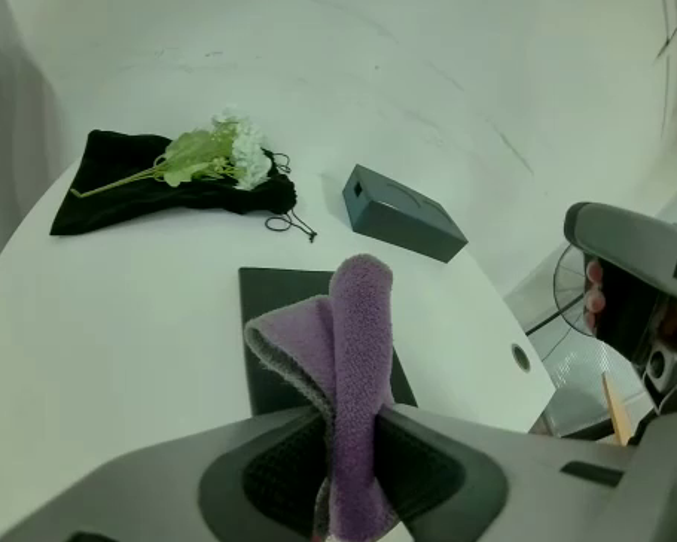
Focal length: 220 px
Relative to the camera, is the purple cloth at [360, 350] nearer than pixel [534, 249]?
A. Yes B. No
A
Which lies at the greater depth: pixel [473, 171] or pixel [381, 361]?
A. pixel [381, 361] B. pixel [473, 171]
B
What's the z-distance of pixel [461, 194] from the camera?
A. 1.238 meters B. 0.660 meters
B
closer to camera: pixel [359, 109] or pixel [201, 398]?
A. pixel [201, 398] B. pixel [359, 109]
A
how far away is pixel [359, 109] from pixel [534, 249]
A. 1.954 meters B. 1.364 meters
B
how far away is pixel [237, 154] from the camera in this shot
A. 0.977 meters B. 0.515 meters C. 0.272 meters
C
